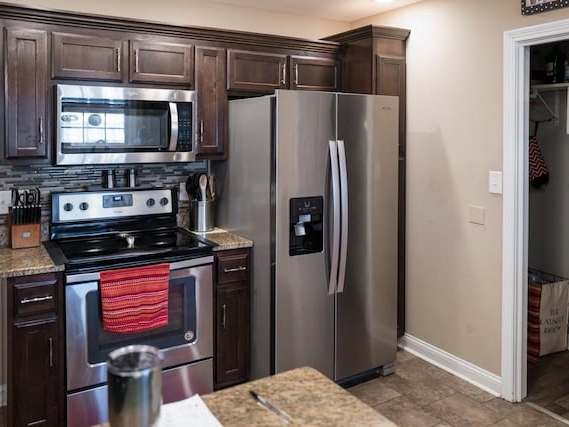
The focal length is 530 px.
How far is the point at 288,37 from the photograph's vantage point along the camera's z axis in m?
3.52

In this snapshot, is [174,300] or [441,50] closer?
[174,300]

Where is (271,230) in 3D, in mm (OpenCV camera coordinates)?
(-74, 97, 3000)

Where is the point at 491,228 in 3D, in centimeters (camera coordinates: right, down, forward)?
(125, 9, 318)

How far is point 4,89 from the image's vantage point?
2.67 metres

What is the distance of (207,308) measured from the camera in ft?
9.84

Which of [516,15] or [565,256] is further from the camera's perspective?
[565,256]

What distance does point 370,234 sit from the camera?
330 centimetres

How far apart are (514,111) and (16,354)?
9.48 ft

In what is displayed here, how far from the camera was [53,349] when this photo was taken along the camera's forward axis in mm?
2559

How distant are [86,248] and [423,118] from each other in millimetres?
2316

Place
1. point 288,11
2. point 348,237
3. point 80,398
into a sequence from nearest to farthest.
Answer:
1. point 80,398
2. point 348,237
3. point 288,11

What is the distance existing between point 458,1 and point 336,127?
3.76 ft

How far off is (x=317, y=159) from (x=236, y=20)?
4.30ft

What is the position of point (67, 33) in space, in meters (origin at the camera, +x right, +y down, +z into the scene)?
(-1.16, -0.96, 2.81)

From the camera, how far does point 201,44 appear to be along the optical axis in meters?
3.20

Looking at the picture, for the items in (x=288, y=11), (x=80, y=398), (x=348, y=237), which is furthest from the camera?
(x=288, y=11)

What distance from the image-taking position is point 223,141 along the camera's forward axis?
3.32 metres

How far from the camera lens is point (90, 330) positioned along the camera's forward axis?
263cm

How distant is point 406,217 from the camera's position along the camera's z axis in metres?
3.78

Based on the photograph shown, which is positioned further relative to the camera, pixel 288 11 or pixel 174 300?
pixel 288 11

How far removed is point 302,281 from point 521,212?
4.34 ft

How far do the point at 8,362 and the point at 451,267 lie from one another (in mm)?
2623
